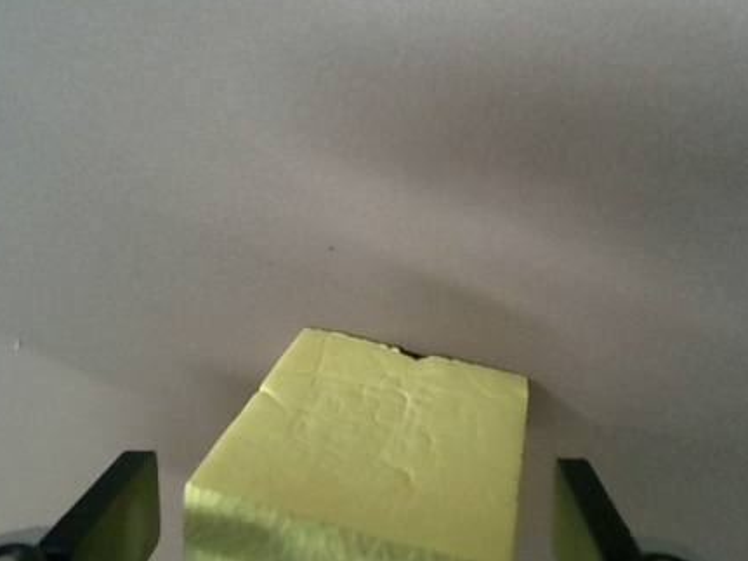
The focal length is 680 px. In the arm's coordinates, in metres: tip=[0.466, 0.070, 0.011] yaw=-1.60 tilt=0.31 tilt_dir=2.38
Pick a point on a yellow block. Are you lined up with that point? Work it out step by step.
Yellow block: at (353, 501)
Going straight down, the gripper lands at: (357, 493)
Error right in the picture ≈ 0.009 m
Error up in the picture ≈ 0.026 m
Picture right, in the arm's axes = (cos(yaw), sin(yaw)) = (cos(-1.60), sin(-1.60)) = (-0.029, -1.000)
Picture up, in the arm's axes = (-sin(yaw), cos(yaw)) = (1.000, -0.029)
Move = error right · picture right + error up · picture up = 0.009 · (-0.029, -1.000) + 0.026 · (1.000, -0.029) = (0.026, -0.010) m
Goal = tip + move = (0.466, 0.070) + (0.026, -0.010) = (0.492, 0.060) m
Length of the move = √(0.026² + (-0.010)²) = 0.028 m
Lined up (within 0.02 m)? 0.028 ≥ 0.02, so no
